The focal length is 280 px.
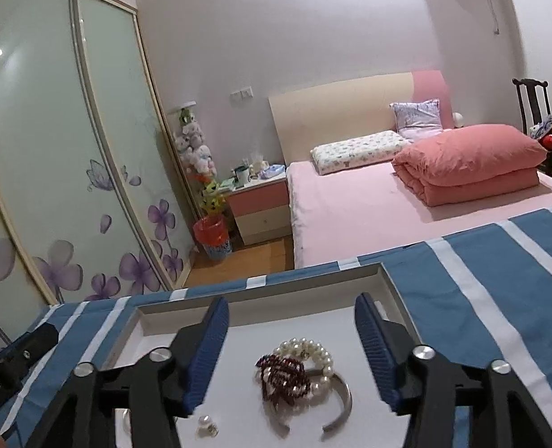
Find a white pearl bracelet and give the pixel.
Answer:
(313, 351)

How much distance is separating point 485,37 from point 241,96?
7.821ft

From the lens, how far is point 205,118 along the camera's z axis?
209.0 cm

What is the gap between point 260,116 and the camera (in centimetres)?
207.8

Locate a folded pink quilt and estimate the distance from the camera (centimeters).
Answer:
[468, 168], 90.2 centimeters

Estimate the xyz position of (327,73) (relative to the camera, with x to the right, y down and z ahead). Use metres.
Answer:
(0.382, -1.180, 1.909)

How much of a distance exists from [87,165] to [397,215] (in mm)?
1520

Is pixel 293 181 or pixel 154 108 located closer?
pixel 293 181

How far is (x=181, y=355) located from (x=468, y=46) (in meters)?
2.883

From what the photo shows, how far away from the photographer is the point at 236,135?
7.033 ft

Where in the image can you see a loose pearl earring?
[206,425]

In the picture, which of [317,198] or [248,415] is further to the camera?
[317,198]

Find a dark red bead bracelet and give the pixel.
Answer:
(284,376)

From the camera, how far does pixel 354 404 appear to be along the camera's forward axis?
18.3 centimetres

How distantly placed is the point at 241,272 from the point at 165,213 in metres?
0.702

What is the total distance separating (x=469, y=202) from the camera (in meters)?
0.977

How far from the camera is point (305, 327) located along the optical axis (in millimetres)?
281

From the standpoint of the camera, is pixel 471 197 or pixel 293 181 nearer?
pixel 471 197

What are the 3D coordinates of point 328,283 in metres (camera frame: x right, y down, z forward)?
(0.060, 0.067, 0.306)

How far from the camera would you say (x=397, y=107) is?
1.844m

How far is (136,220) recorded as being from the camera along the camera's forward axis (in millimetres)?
1514

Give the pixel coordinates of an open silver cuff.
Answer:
(348, 403)
